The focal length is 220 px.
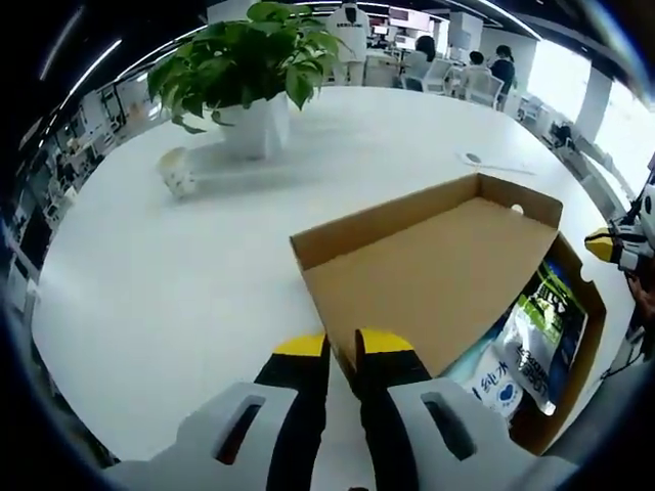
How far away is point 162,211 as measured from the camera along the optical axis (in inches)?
12.62

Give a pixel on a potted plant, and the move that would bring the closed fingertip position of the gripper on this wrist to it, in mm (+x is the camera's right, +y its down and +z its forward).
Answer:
[246,72], offset (-135, -303, 112)

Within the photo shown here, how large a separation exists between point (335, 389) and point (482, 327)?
14.0 cm

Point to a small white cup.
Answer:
[179,174]

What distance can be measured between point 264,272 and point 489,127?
2.844ft

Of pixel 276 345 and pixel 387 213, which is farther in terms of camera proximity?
pixel 387 213

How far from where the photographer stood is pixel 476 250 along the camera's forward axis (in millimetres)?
187

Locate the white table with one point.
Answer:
(143,297)

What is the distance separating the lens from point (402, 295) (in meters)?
0.16

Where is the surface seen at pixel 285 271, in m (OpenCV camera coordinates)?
(-0.061, 0.039, 0.249)

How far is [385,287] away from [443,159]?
1.189ft

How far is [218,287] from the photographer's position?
233 millimetres

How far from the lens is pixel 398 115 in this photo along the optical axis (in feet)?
1.79

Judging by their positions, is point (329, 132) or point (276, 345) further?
point (329, 132)

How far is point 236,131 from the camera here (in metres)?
0.34

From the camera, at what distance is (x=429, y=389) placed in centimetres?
5.5

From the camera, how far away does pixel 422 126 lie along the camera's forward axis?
19.87 inches

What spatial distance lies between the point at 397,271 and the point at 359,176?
0.22m

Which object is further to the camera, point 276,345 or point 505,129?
point 505,129

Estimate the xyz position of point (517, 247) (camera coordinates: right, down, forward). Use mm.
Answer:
(199, 10, 178)
